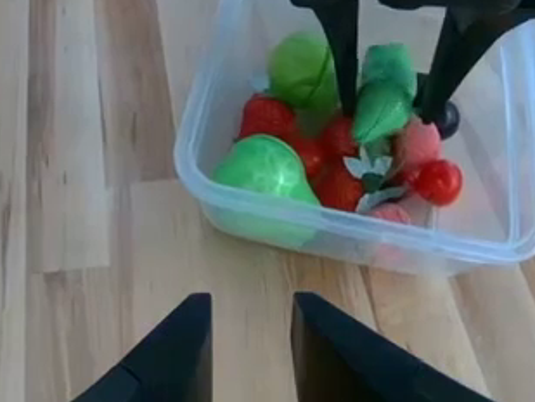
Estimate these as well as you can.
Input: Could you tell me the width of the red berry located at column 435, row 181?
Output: 24mm.
